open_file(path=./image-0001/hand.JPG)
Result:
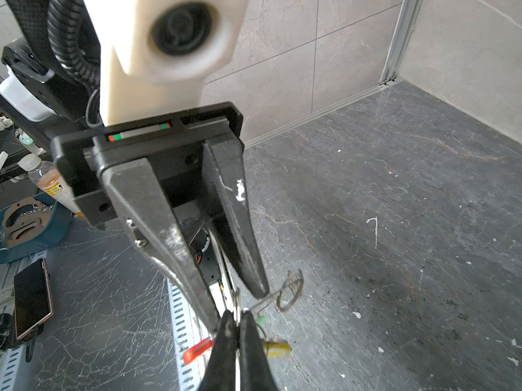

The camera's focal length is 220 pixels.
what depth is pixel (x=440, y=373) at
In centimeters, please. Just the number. 34.8
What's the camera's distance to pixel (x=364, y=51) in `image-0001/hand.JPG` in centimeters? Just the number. 72.4
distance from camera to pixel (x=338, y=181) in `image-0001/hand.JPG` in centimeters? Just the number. 56.4
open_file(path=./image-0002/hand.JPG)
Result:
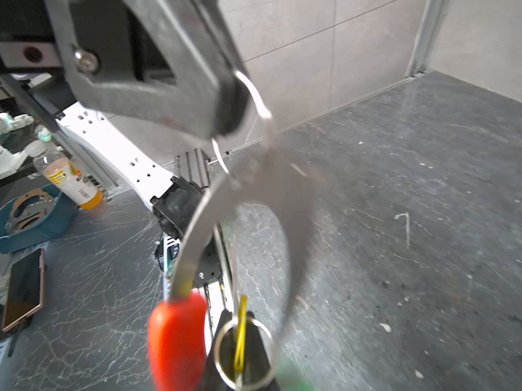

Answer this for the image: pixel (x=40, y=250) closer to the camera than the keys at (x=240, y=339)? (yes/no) no
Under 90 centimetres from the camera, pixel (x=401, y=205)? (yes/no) yes
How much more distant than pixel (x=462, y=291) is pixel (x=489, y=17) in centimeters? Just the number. 23.1
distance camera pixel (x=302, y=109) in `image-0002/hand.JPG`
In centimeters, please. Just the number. 72.2
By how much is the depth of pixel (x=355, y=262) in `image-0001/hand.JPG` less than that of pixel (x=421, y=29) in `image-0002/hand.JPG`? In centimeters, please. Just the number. 23.1
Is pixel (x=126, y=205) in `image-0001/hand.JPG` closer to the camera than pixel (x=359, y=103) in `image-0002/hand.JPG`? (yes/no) yes
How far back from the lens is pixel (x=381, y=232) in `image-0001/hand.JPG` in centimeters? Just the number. 47.8
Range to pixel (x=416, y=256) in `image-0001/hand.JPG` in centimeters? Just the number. 44.3
